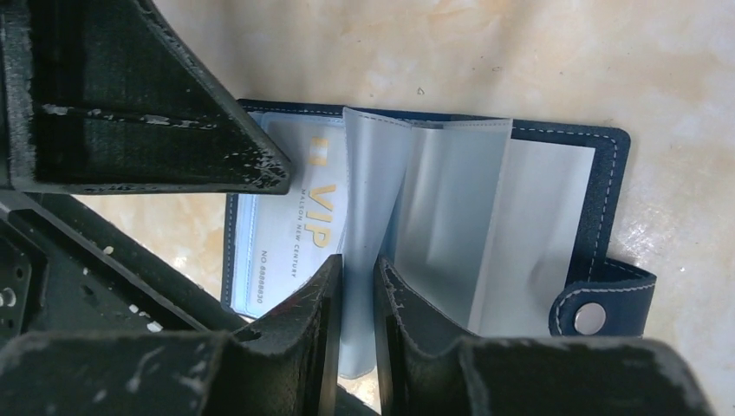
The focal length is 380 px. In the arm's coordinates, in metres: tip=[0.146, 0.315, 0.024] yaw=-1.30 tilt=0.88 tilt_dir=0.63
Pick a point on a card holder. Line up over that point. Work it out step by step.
Card holder: pixel (595, 272)
Spot straight below the gripper: (369, 256)
Gap right in the picture ~ 0.084 m
Gap up in the picture ~ 0.002 m
Picture right, in the arm's axes = (cos(yaw), sin(yaw)) = (cos(-1.30), sin(-1.30)) = (0.267, -0.964)
Picture up, in the arm's axes = (-sin(yaw), cos(yaw)) = (0.964, 0.267)
Move = gap right * picture right + gap up * picture up = 0.084 * (0.267, -0.964) + 0.002 * (0.964, 0.267) = (0.024, -0.080) m
Target = tip + move = (0.146, 0.315) + (0.024, -0.080) = (0.170, 0.235) m
Distance to move = sqrt(0.024**2 + (-0.080)**2) = 0.084 m
Lined up before the move (within 0.02 m)? 0.084 >= 0.02, so no
